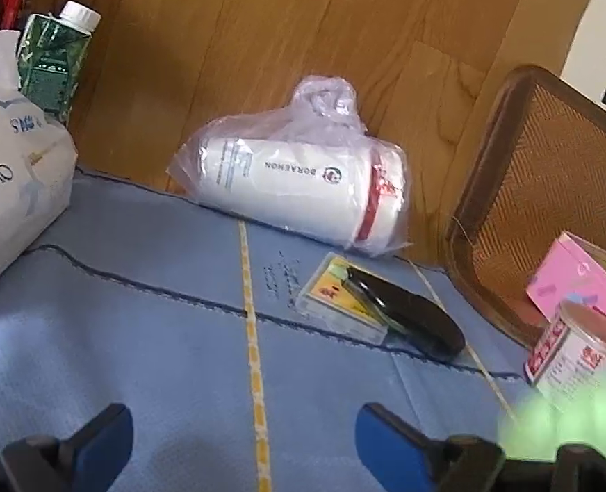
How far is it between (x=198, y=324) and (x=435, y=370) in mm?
141

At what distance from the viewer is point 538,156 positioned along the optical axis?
496 mm

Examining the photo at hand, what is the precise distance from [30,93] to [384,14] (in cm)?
31.7

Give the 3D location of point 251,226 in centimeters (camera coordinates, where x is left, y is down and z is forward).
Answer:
(3.9, -1.5, 39.7)

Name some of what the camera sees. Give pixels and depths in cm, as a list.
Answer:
- tabletop (170, 344): 22.3 cm

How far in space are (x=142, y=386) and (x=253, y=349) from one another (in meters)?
0.07

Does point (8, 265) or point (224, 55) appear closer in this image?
point (8, 265)

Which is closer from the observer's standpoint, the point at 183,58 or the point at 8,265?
the point at 8,265

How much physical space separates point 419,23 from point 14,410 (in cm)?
46.0

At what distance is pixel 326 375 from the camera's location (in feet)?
0.81

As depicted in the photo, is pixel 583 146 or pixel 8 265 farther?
pixel 583 146

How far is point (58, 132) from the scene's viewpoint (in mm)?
275

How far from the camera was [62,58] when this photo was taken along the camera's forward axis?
0.998ft

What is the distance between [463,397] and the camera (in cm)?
27.5

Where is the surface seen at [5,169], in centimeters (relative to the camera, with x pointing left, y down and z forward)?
(12.9, -3.6, 19.9)

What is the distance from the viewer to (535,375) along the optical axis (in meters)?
0.32

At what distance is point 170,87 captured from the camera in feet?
1.45

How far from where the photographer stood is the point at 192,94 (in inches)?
17.65
